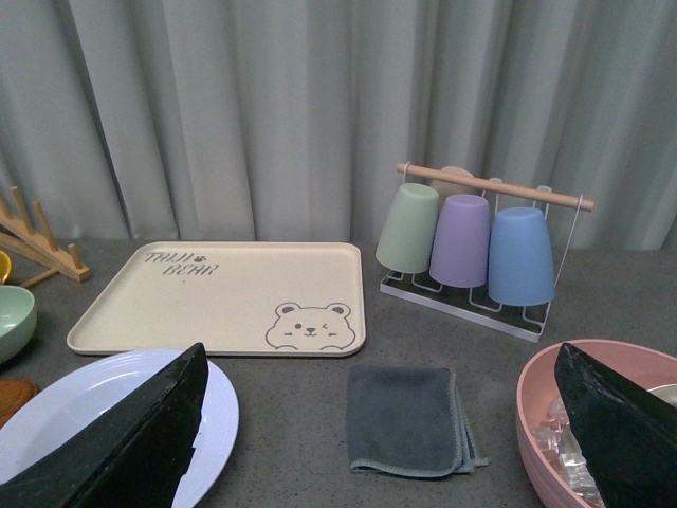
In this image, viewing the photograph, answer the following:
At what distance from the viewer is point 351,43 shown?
63.3cm

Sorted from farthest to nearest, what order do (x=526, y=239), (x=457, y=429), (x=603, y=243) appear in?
(x=603, y=243), (x=526, y=239), (x=457, y=429)

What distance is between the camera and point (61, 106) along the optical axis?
658 mm

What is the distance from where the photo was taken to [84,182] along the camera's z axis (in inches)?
28.63

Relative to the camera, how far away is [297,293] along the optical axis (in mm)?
640

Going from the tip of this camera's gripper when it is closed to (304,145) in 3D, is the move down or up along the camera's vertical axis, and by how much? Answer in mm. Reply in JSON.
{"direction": "up", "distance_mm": 207}

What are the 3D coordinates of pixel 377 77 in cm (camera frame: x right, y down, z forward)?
(5.9, -28.4, 65.7)

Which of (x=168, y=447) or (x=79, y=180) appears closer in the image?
(x=168, y=447)

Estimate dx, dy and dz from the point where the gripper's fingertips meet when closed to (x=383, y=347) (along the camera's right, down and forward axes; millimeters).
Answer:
(49, 91, 440)

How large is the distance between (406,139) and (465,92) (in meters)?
0.117

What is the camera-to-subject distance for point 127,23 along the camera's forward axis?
60.7 cm

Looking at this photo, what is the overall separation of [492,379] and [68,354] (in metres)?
0.522

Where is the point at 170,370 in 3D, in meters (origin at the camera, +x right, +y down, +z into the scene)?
(-0.035, 0.023, 0.087)

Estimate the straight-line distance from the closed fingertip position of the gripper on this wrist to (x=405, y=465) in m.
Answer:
0.339

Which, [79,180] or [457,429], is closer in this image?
[457,429]

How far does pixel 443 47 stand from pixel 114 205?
622 millimetres

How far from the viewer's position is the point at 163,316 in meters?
0.590

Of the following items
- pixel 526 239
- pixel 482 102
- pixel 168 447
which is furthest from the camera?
pixel 482 102

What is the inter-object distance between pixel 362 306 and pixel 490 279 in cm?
17.9

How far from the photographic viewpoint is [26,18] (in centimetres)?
59.3

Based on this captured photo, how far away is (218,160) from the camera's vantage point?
0.698m

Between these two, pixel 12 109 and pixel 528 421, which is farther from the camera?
pixel 12 109

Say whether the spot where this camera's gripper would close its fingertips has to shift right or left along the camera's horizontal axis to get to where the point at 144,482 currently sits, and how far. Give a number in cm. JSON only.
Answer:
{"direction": "left", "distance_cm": 4.2}

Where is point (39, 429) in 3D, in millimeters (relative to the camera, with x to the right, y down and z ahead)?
(-282, 160, 392)

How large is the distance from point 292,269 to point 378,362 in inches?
9.85

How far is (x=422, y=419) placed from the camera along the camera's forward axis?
17.02 inches

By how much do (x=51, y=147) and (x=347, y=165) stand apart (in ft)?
1.617
